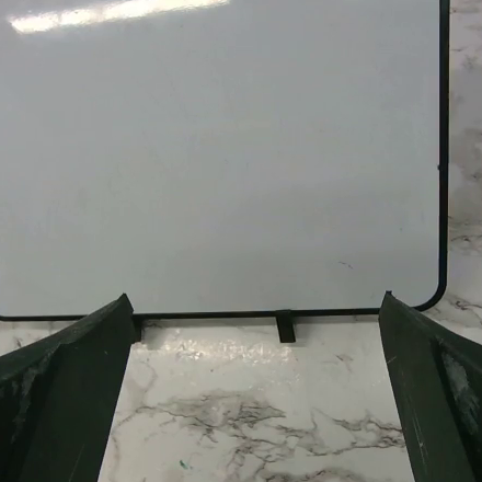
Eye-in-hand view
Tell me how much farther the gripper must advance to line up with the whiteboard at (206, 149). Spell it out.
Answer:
eighteen centimetres
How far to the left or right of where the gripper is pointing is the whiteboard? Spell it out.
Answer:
four centimetres left
